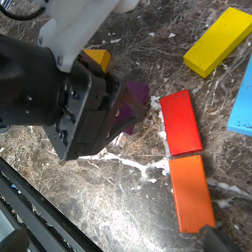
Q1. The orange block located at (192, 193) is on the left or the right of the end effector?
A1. I'd say right.

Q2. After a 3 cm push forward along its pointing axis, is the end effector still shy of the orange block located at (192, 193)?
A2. Yes

